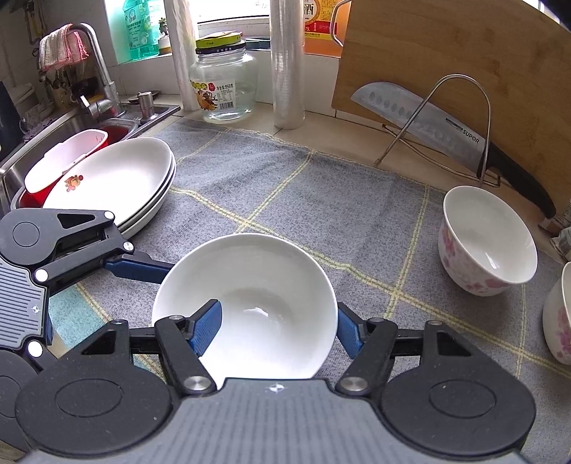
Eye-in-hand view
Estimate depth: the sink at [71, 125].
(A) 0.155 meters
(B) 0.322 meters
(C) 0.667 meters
C
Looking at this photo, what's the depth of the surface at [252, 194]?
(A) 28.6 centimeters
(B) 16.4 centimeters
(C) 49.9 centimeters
A
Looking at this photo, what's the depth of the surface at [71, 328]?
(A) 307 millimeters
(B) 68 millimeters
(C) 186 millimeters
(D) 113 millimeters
C
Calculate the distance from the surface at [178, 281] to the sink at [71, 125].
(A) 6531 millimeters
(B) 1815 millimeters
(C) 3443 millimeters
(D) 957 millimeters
D
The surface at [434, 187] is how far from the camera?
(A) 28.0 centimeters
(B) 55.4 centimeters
A
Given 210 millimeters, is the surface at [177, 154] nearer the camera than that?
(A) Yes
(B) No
B
